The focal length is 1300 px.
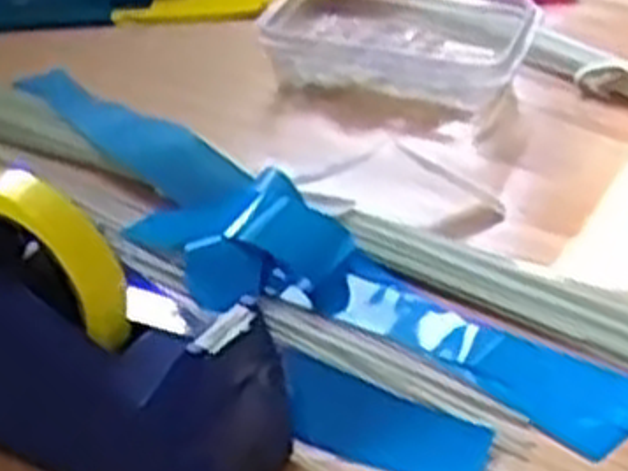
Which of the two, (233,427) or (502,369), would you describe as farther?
(502,369)

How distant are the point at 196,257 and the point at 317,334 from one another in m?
0.078

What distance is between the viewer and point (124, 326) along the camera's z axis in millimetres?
561

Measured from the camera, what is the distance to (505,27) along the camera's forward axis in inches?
36.33

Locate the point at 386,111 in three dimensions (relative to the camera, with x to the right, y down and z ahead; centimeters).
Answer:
(4.9, -8.3, 88.7)

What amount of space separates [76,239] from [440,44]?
44.2 cm

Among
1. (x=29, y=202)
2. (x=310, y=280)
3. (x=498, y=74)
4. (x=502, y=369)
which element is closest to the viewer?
(x=29, y=202)

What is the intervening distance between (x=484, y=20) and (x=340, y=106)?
127 millimetres

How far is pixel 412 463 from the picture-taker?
1.999 feet

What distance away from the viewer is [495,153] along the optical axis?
87.3 centimetres

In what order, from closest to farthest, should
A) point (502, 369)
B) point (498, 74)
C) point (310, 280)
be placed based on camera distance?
1. point (502, 369)
2. point (310, 280)
3. point (498, 74)

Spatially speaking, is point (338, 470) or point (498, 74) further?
point (498, 74)

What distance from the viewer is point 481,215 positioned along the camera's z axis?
0.775m

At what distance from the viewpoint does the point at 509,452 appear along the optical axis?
610mm

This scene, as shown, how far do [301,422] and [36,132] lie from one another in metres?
0.319

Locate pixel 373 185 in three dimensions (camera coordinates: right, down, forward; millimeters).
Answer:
(36, -29, 774)

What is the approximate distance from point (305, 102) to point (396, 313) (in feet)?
0.753

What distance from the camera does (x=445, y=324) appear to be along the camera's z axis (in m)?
0.712

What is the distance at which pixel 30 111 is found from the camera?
0.853 metres

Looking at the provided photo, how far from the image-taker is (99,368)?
22.05 inches

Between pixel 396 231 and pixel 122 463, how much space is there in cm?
23.6

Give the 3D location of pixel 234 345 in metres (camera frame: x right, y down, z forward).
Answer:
(-0.033, 0.046, 0.541)
